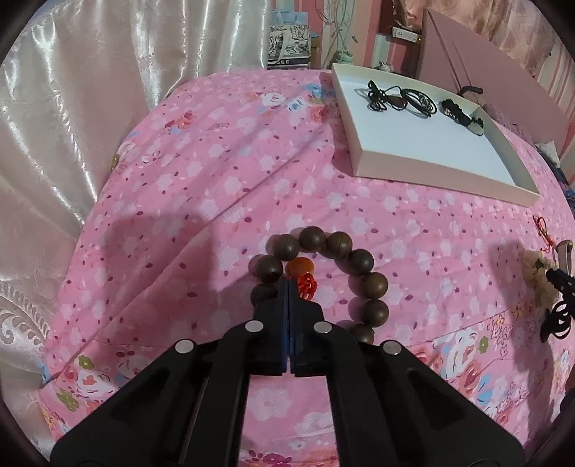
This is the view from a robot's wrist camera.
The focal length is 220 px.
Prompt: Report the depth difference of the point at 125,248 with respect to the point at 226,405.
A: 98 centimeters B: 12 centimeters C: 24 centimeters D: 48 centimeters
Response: B: 12 centimeters

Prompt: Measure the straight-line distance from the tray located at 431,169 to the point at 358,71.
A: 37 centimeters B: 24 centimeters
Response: B: 24 centimeters

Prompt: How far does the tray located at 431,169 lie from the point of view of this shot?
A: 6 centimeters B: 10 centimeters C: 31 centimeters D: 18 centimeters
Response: D: 18 centimeters

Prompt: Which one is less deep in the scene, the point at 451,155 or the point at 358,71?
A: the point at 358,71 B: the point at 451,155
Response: B: the point at 451,155

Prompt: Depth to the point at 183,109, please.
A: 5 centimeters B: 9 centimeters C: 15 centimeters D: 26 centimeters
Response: D: 26 centimeters

